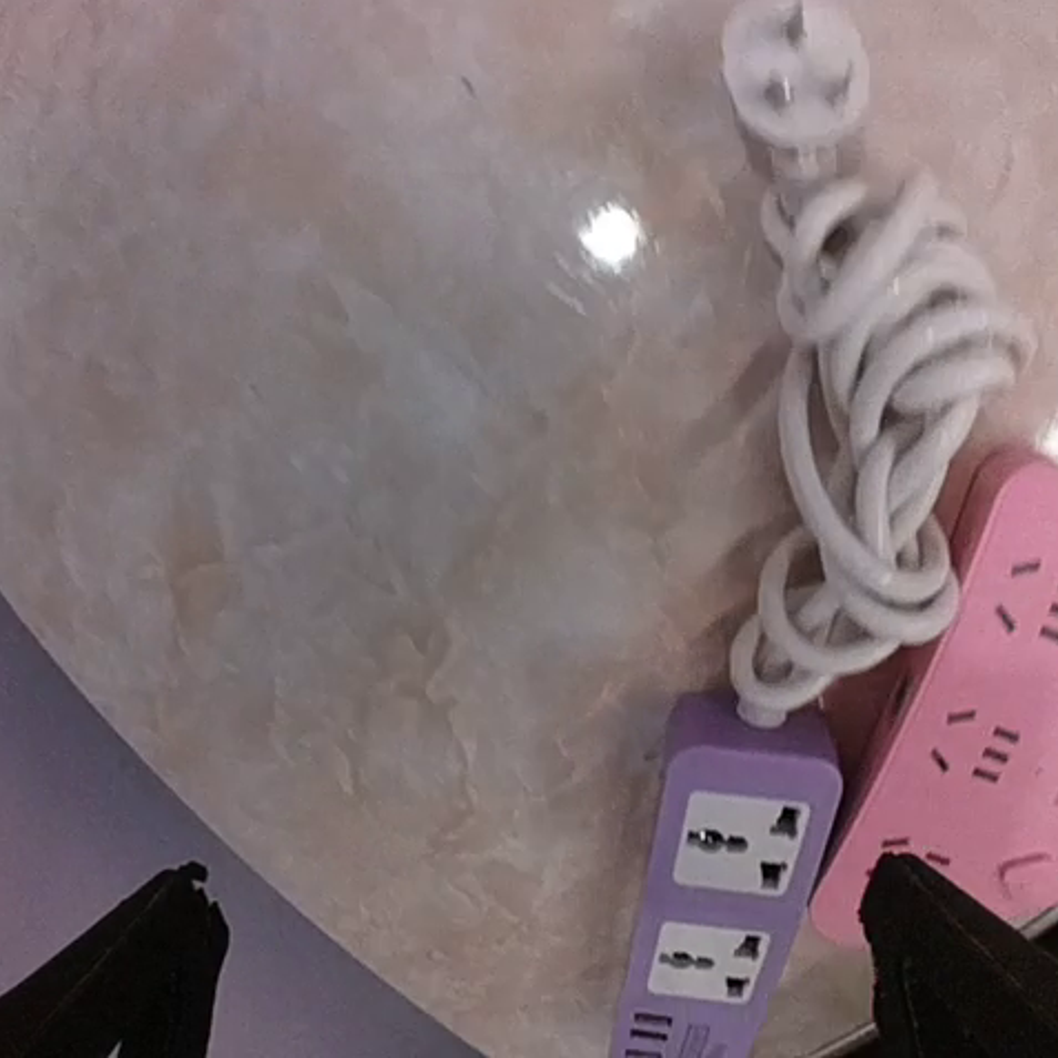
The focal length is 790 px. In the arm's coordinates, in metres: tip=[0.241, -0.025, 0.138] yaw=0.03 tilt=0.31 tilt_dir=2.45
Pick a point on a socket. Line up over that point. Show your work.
Socket: at (1043, 764)
Where the gripper would land: (643, 588)
Gap right in the image ≈ 0.114 m
Gap up in the image ≈ -0.032 m
Image right, in the arm's axes = (cos(yaw), sin(yaw)) = (cos(0.03), sin(0.03)) = (1.000, 0.030)
Image up, in the arm's axes = (-sin(yaw), cos(yaw)) = (-0.030, 1.000)
Move = gap right × image right + gap up × image up = 0.114 × (1.000, 0.030) + (-0.032) × (-0.030, 1.000) = (0.115, -0.029) m
Target = tip + move = (0.241, -0.025) + (0.115, -0.029) = (0.356, -0.054) m
Distance to move = √(0.115² + (-0.029)²) = 0.119 m
Lined up already (within 0.02 m)? 0.119 ≥ 0.02, so no
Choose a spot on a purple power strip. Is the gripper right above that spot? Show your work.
Purple power strip: at (753, 792)
Where the gripper would land: (643, 588)
Gap right in the image ≈ 0.035 m
Gap up in the image ≈ -0.046 m
Image right, in the arm's axes = (cos(yaw), sin(yaw)) = (cos(0.03), sin(0.03)) = (1.000, 0.030)
Image up, in the arm's axes = (-sin(yaw), cos(yaw)) = (-0.030, 1.000)
Move = gap right × image right + gap up × image up = 0.035 × (1.000, 0.030) + (-0.046) × (-0.030, 1.000) = (0.036, -0.045) m
Target = tip + move = (0.241, -0.025) + (0.036, -0.045) = (0.277, -0.070) m
Distance to move = √(0.036² + (-0.045)²) = 0.058 m
Lined up (within 0.02 m)? 0.058 ≥ 0.02, so no
